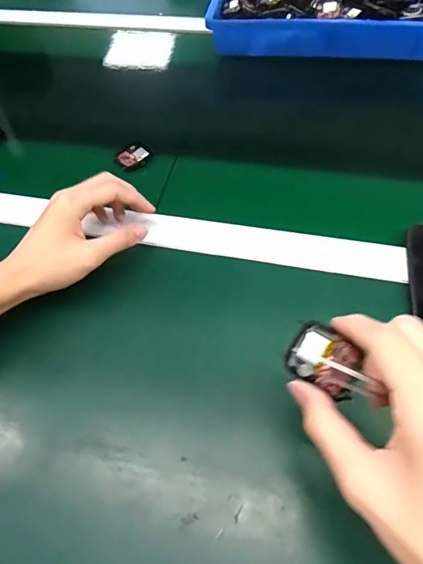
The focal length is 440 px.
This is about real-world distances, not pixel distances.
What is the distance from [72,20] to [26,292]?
62.8 cm

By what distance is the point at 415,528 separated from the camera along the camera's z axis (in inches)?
8.75

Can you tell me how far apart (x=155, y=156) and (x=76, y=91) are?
1041mm

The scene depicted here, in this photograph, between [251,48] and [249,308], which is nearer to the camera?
[249,308]

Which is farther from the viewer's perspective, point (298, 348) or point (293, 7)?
point (293, 7)

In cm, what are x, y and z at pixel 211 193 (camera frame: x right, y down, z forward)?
(0.0, -11.2, 54.8)

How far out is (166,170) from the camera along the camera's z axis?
0.545 m

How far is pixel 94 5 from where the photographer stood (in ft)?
2.730

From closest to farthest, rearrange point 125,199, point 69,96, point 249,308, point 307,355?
point 307,355 → point 125,199 → point 249,308 → point 69,96

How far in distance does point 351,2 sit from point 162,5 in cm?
41.9

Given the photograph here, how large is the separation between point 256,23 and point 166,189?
0.304m

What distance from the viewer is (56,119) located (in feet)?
4.610

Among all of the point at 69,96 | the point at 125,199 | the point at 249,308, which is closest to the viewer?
the point at 125,199

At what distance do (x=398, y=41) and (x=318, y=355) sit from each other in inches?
20.41

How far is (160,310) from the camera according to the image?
0.511 metres

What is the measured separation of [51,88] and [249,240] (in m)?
1.188

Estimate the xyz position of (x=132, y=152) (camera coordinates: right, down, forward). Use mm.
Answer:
(-103, -168, 551)

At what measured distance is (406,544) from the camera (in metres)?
0.226

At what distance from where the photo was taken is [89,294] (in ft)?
1.563

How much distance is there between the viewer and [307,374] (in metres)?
0.294

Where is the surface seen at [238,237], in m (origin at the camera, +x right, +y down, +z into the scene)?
(0.029, -0.050, 0.481)

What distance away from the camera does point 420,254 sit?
43.3 centimetres

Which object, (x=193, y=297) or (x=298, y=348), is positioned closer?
(x=298, y=348)
